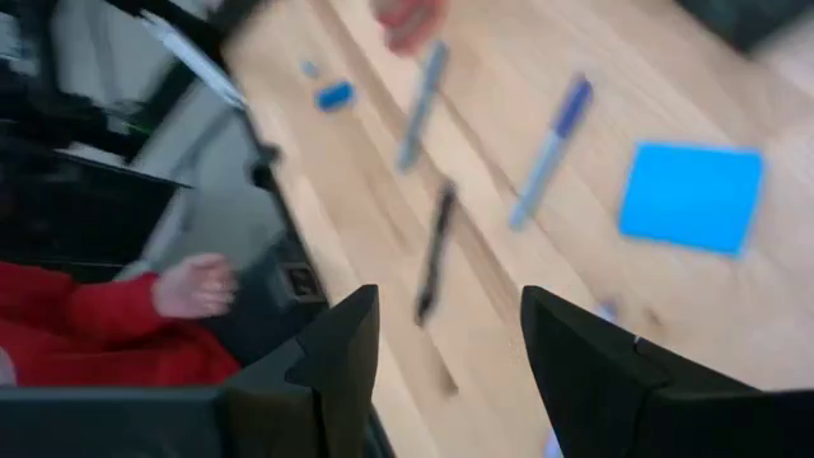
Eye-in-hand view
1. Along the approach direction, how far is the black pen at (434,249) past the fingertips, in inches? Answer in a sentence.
The approach depth from the fingertips to the black pen at (434,249) is about 10.4 inches.
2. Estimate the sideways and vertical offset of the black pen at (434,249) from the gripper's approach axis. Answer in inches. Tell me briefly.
Go 0.5 inches right and 3.9 inches down.
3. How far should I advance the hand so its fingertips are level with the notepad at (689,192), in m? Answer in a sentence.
In the gripper's forward direction, the gap from the tips to the notepad at (689,192) measures 0.182 metres.
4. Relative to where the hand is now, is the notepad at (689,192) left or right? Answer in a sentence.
In the photo, the notepad at (689,192) is found to the right of the gripper.
